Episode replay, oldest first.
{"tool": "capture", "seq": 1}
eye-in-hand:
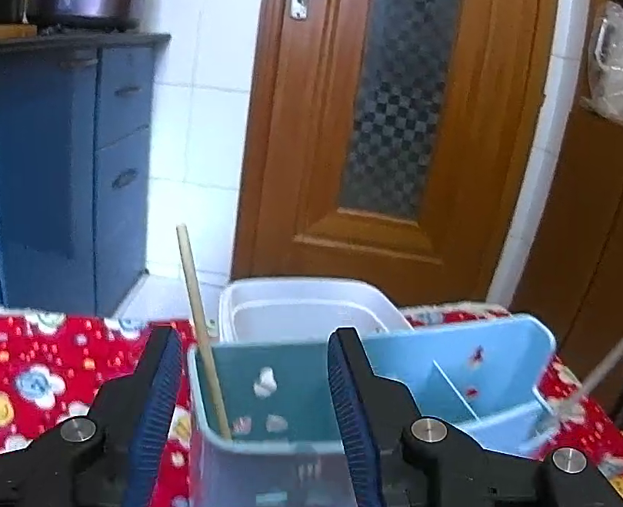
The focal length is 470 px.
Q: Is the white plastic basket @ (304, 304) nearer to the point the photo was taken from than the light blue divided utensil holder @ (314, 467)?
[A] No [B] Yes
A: A
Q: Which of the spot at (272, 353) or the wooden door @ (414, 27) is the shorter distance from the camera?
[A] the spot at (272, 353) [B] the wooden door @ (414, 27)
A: A
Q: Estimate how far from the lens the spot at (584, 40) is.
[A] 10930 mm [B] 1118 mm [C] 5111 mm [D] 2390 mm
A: B
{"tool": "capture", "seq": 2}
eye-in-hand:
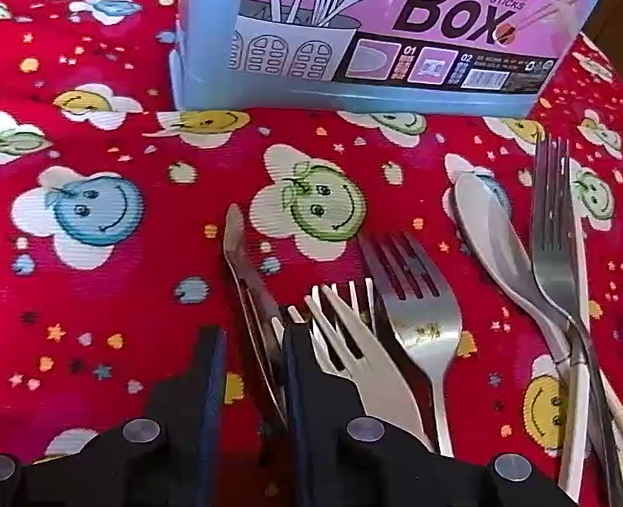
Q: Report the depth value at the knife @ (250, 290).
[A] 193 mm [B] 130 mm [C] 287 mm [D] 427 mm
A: B
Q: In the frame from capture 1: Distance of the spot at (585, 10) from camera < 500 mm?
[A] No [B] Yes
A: A
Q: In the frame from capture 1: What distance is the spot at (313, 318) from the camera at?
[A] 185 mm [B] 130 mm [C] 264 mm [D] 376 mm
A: D
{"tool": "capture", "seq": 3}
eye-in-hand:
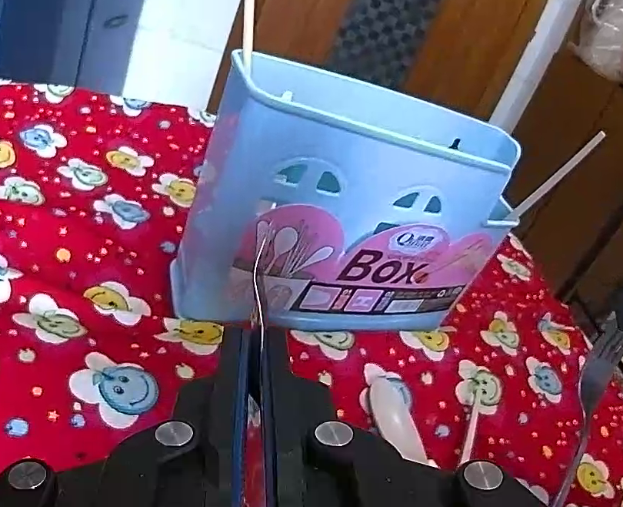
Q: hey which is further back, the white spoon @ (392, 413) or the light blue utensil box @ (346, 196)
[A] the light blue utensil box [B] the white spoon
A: B
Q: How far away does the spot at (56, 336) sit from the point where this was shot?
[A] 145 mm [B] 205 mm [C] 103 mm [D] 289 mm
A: B
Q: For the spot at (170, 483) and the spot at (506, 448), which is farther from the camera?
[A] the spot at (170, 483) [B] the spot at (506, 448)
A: B
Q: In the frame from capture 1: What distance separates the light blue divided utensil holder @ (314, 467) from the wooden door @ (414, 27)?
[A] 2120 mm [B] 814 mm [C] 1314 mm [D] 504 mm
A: C
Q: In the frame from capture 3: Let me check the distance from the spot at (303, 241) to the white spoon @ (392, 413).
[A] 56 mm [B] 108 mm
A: B
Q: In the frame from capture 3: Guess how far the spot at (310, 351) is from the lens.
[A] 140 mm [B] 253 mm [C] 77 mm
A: B
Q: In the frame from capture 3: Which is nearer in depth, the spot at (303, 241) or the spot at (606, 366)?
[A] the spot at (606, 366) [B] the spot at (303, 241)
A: A
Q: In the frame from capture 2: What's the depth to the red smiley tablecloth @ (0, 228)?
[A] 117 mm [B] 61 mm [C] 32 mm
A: A
